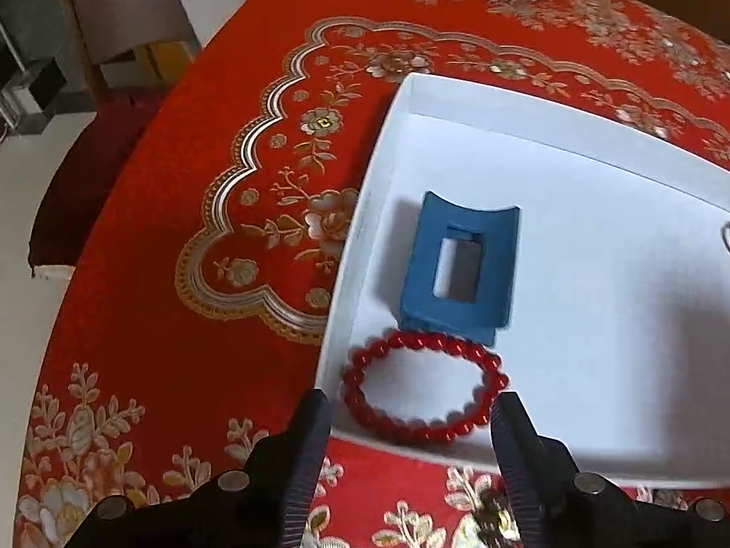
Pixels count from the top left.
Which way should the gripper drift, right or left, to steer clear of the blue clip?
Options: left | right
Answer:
left
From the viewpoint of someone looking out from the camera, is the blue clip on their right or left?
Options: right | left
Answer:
right
